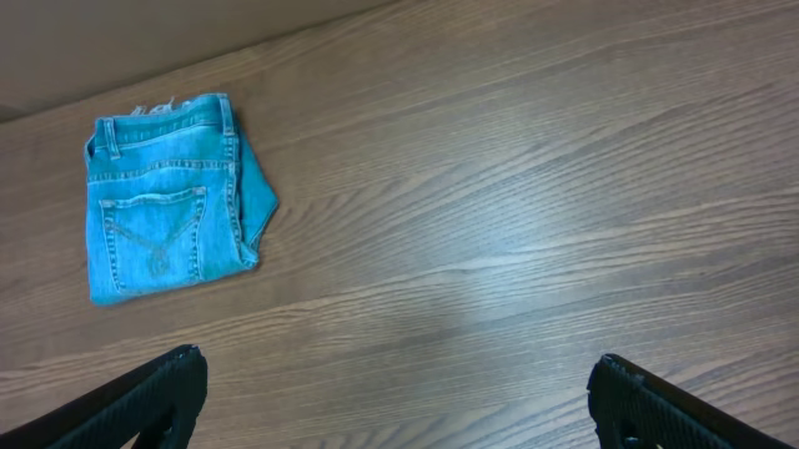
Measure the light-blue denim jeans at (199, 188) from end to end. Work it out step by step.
Real span ≈ 22.5 cm
Opposite edges: (86, 214), (262, 174)
Span in the image = sqrt((262 - 86)^2 + (214 - 174)^2) = 180 px
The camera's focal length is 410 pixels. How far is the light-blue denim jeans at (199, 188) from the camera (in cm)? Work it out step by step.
Depth = focal length * real span / span in the image = 410 * 22.5 / 180 = 51.2 cm
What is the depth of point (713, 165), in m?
0.461
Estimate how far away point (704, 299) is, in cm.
43.7
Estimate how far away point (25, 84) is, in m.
0.567
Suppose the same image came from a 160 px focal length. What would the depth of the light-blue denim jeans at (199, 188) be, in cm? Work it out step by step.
Depth = focal length * real span / span in the image = 160 * 22.5 / 180 = 20.0 cm
